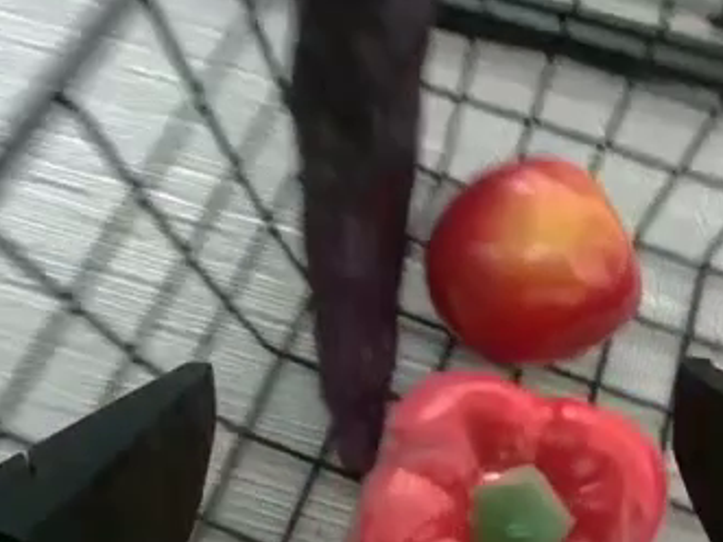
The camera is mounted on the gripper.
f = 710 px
Relative to my fingers, the eggplant at pixel x=354, y=134 is on my left.
In the wrist camera image, pointing straight at the eggplant at pixel x=354, y=134 requires the gripper to move up.
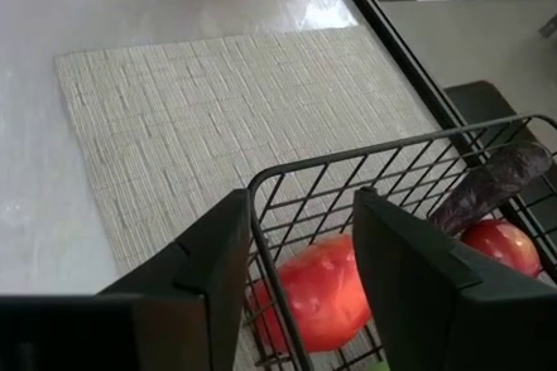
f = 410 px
Relative to my fingers, the dark eggplant at pixel x=498, y=184 is on my right.
In the wrist camera image, pointing straight at the red fruit at pixel x=315, y=288 requires the gripper to move down.
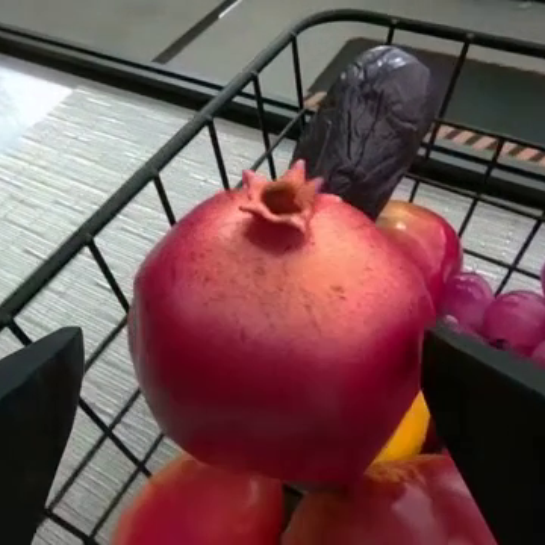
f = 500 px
Relative to my fingers, the dark eggplant is on my right.
In the wrist camera image, pointing straight at the dark eggplant requires the gripper to move up.
